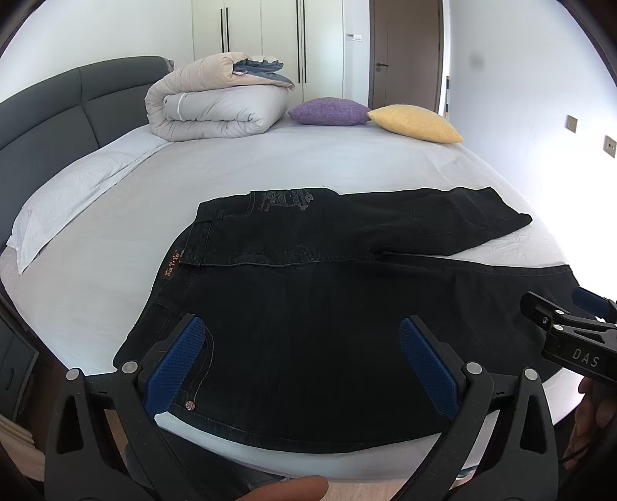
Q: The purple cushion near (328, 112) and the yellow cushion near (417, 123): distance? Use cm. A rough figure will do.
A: Approximately 45 cm.
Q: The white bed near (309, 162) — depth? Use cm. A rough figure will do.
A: Approximately 71 cm.
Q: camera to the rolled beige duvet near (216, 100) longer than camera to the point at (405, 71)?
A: No.
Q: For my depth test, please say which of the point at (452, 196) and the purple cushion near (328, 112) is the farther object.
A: The purple cushion near (328, 112).
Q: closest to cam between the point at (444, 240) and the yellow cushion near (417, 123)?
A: The point at (444, 240).
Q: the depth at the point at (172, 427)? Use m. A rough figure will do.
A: Approximately 0.19 m.
